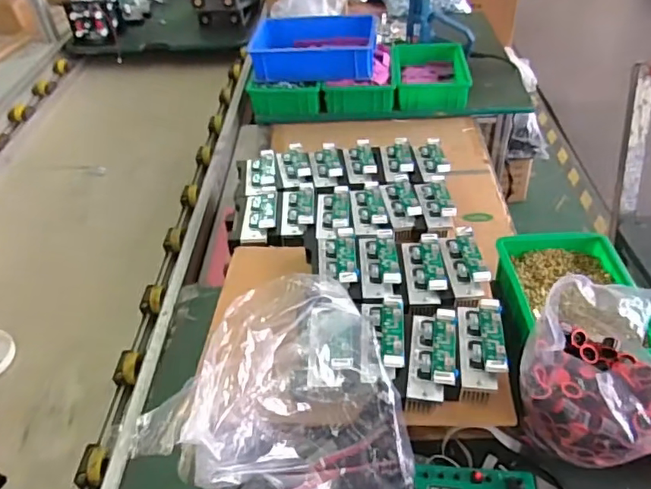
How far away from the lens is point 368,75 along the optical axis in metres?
1.257

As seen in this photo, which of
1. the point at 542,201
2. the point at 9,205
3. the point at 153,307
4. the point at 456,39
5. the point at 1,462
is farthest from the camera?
the point at 542,201

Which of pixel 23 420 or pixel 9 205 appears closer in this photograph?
pixel 23 420

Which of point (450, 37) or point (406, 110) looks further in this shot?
point (450, 37)

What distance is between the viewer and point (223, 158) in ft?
4.003

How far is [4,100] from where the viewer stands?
1.483 meters

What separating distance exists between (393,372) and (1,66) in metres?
1.570

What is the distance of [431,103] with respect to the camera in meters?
1.276

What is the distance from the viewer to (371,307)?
0.725 m

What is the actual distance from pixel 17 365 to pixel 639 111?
1.293 m

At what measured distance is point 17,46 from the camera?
1761 mm

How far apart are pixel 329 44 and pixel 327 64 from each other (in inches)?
3.34

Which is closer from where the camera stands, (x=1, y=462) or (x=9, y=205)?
(x=1, y=462)

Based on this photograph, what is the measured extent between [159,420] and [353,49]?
3.119ft

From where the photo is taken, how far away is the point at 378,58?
1330mm

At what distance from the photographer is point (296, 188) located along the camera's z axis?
38.11 inches

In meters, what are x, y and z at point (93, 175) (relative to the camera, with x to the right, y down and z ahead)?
(-0.541, -0.163, 1.291)

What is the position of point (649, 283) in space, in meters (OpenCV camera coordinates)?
(0.648, 0.077, 1.044)

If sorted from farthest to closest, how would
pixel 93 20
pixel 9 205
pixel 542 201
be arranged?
pixel 542 201
pixel 93 20
pixel 9 205

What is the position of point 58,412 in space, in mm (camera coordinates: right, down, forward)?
(-401, 252, 837)

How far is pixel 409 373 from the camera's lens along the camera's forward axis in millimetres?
646

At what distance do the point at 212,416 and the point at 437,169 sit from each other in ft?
2.067

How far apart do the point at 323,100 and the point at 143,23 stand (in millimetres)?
842
